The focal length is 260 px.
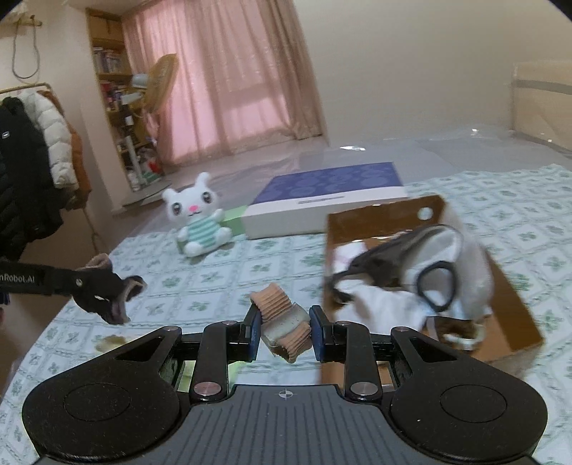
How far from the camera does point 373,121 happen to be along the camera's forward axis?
1188 mm

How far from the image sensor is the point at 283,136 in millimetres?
1927

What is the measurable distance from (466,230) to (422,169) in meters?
0.520

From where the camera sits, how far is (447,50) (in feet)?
3.043

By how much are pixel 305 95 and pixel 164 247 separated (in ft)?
5.201

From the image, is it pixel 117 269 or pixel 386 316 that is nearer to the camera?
pixel 386 316

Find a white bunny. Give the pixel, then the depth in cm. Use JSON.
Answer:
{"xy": [200, 225], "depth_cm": 56.5}

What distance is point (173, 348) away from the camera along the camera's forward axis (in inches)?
3.00

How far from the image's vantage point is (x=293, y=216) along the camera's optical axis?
543mm

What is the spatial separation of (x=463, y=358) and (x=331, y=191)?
53.5 cm

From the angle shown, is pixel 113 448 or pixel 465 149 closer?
pixel 113 448

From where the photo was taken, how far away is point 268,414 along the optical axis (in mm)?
49

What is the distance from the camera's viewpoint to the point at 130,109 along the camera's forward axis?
4.566 ft

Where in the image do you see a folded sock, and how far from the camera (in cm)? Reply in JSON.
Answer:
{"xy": [284, 331], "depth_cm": 11.9}

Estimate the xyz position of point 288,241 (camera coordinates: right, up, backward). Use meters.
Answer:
(0.008, 0.014, -0.550)

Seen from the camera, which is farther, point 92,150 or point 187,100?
point 187,100

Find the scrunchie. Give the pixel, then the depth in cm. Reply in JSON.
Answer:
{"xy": [118, 308], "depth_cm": 19.5}

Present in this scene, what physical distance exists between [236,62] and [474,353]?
2.172 metres

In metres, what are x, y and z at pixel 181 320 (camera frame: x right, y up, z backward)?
(-0.168, -0.118, -0.404)

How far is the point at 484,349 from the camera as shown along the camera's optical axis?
21.7 centimetres
